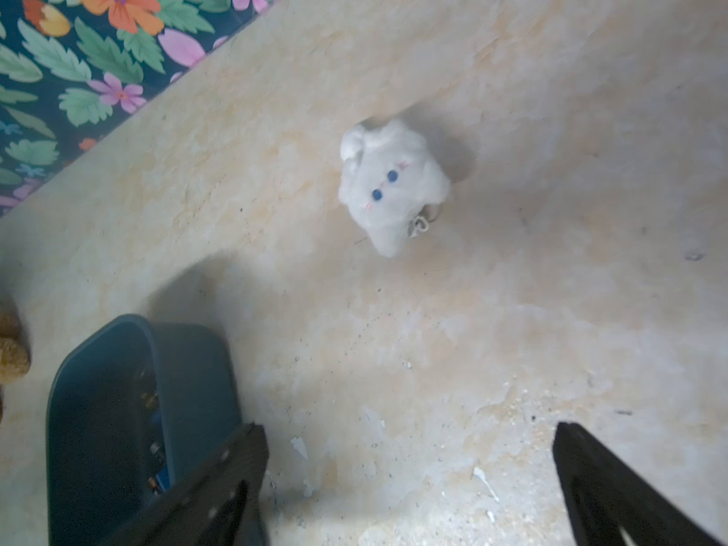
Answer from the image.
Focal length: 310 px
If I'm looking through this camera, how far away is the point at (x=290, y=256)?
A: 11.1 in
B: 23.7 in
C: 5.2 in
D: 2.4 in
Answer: A
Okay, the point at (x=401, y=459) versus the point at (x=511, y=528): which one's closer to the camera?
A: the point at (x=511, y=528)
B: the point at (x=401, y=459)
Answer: A
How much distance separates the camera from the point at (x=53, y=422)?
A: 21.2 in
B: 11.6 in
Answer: B
